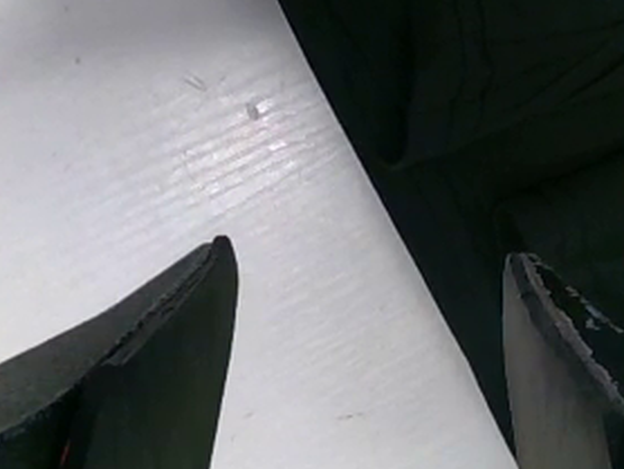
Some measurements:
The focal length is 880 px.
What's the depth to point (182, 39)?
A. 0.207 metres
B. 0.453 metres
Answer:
A.
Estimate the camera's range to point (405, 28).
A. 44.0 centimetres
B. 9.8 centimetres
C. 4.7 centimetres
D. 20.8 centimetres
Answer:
D.
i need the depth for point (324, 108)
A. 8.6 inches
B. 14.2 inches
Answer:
A.
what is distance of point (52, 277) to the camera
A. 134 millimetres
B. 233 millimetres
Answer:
B.
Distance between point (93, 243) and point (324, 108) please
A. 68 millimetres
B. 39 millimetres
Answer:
A.
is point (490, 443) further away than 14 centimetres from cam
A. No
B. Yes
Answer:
B.
